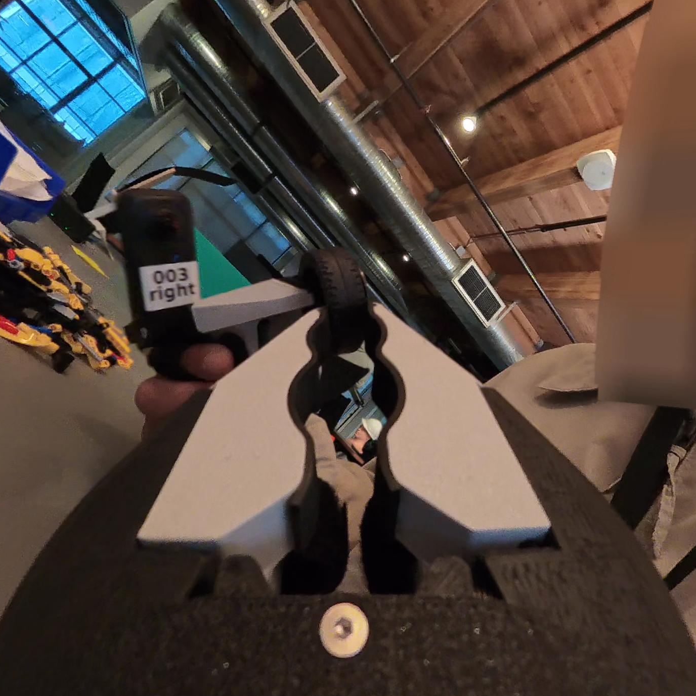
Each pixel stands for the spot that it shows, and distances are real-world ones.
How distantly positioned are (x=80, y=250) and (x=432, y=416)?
1080mm

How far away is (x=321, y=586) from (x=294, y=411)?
0.591ft

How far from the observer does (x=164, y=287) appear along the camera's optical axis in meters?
0.279

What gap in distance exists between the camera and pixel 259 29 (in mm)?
3244

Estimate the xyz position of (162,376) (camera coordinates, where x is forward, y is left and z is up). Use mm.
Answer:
(252, 114, -18)

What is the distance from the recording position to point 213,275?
1.467 meters

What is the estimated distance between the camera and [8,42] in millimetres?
4969

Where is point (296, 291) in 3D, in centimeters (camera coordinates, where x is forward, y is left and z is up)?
(17.0, 2.1, 2.3)

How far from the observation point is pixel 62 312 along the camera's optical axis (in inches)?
14.71

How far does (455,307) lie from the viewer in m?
4.573

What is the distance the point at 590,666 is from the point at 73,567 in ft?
0.228

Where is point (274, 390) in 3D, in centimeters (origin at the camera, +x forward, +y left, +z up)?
(9.4, 1.7, -1.0)

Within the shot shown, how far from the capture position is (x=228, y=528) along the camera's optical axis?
65 millimetres

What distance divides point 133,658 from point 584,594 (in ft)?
0.193

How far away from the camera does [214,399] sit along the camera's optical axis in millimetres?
92

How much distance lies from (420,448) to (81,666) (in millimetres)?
58

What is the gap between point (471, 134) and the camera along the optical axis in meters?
3.616
